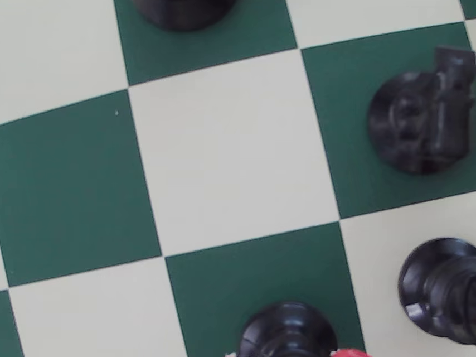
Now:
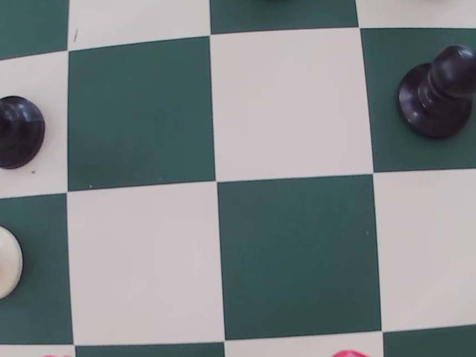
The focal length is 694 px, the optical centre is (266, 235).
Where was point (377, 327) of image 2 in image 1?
out of view
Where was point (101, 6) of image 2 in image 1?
out of view
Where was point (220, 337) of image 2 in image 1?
out of view
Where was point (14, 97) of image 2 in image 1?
out of view
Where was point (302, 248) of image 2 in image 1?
out of view
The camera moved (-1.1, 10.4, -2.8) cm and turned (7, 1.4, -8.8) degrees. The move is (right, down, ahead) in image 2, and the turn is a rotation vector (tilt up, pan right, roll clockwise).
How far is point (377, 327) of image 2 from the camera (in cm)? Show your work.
In image 1: out of view, so can't triangulate
Depth ≈ 16.0 cm
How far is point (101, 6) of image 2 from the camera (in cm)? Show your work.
In image 1: out of view, so can't triangulate
Depth ≈ 16.6 cm
